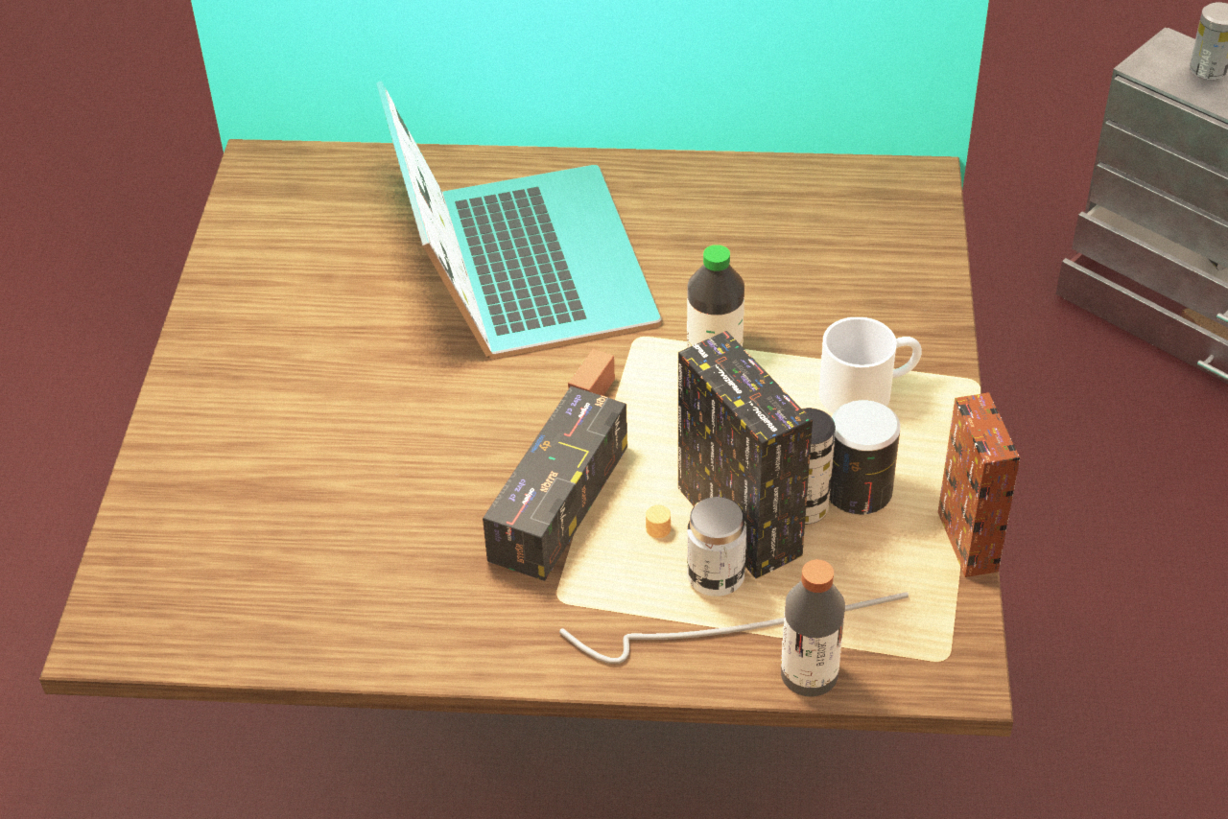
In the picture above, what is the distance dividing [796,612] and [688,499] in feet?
0.96

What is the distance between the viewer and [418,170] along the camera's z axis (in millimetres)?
2273

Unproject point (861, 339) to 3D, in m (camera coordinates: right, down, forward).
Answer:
(0.286, -0.080, 2.161)

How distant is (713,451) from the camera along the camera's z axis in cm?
194.7

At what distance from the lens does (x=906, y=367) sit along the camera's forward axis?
216.1 centimetres

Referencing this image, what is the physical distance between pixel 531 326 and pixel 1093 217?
64.65 inches

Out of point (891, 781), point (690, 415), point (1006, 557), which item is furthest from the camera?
point (1006, 557)

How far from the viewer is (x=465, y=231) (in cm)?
237.6

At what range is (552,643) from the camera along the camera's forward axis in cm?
192.9

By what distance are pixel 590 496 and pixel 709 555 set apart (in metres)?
0.19

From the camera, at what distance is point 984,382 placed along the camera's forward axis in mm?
3494

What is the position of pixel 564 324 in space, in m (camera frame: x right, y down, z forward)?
(-0.059, -0.102, 2.251)

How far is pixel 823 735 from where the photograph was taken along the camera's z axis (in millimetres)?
2949

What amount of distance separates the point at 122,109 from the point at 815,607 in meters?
2.83

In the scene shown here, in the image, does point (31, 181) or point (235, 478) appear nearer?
point (235, 478)

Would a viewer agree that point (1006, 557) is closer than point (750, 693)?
No

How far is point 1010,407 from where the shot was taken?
11.309ft
